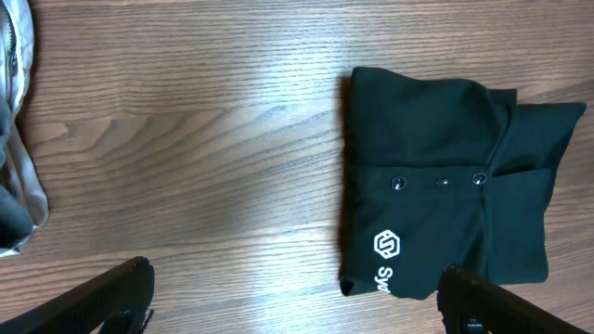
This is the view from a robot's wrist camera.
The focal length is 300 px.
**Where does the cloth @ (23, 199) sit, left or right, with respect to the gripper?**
Left

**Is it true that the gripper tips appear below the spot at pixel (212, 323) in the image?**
No

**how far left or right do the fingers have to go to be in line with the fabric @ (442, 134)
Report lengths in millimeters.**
Right by 124 mm

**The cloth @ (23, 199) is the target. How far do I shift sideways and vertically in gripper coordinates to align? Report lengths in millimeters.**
Left by 220 mm / down by 57 mm

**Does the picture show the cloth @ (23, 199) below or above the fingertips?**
Above

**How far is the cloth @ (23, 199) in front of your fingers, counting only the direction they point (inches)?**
About 5.2 in

